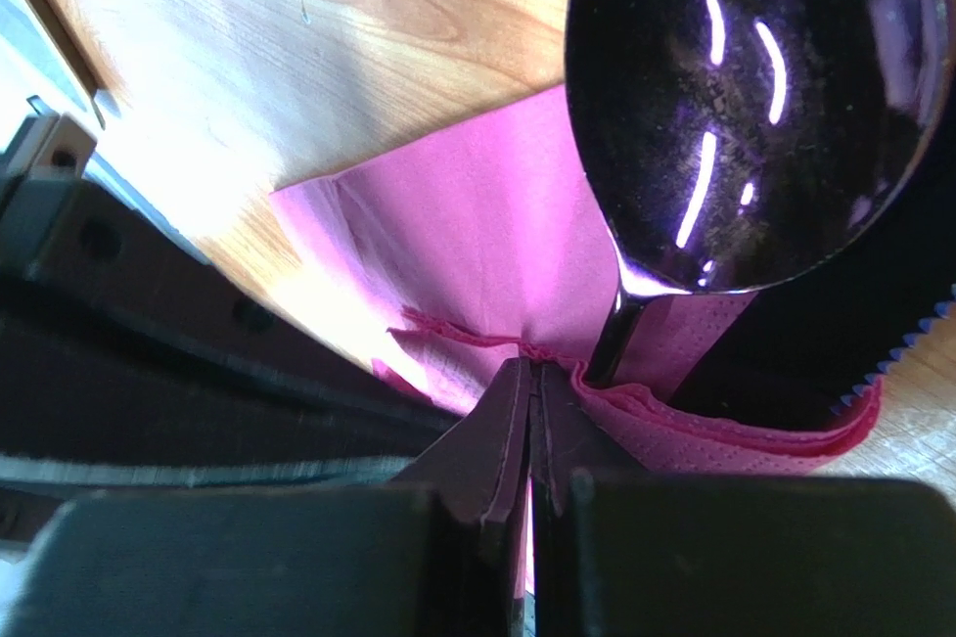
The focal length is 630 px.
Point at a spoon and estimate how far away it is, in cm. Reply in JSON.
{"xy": [758, 61], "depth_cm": 6.2}
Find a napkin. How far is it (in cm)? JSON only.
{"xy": [454, 234], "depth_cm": 13.8}
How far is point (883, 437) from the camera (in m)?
0.09
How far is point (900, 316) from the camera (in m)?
0.07
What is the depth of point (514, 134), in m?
0.10
